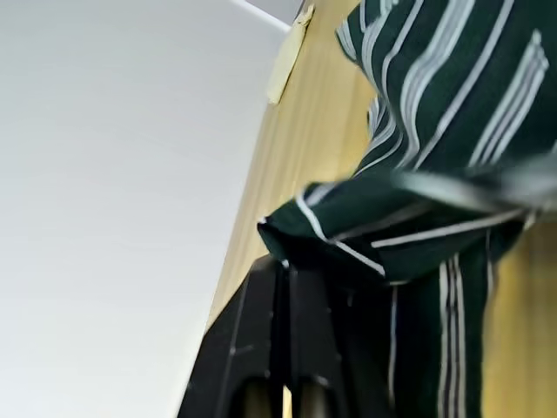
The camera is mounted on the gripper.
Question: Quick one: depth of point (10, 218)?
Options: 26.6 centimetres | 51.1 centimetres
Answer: 51.1 centimetres

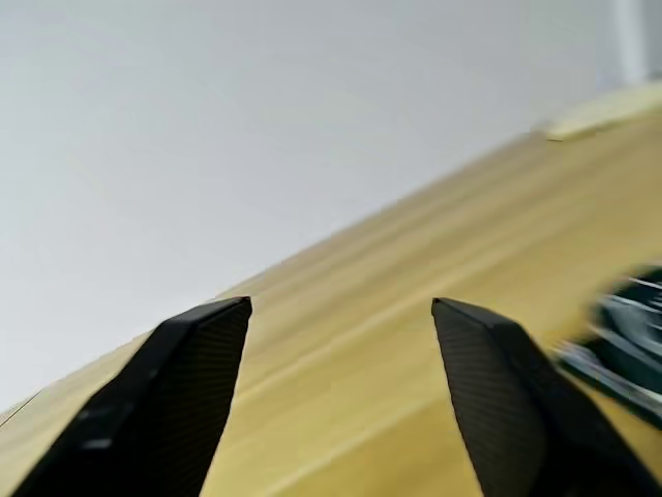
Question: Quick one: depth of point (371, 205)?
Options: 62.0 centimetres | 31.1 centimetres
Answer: 62.0 centimetres

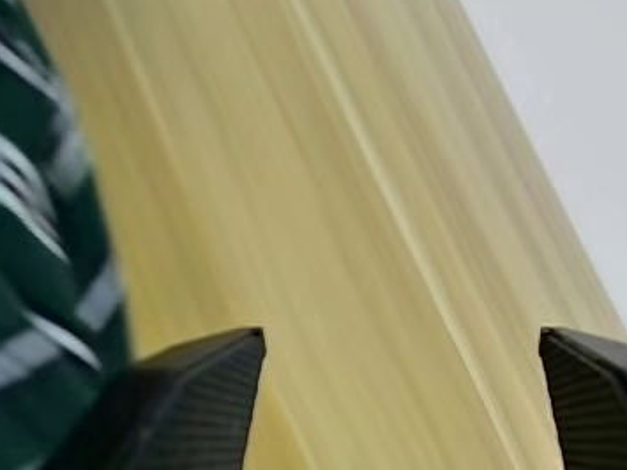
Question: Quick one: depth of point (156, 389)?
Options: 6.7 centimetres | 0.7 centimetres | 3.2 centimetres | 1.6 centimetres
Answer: 6.7 centimetres

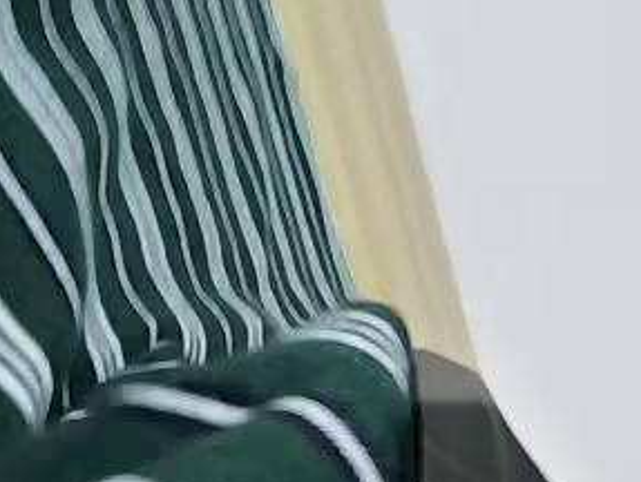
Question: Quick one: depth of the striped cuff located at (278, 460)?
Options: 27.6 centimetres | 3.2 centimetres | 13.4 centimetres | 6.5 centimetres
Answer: 6.5 centimetres

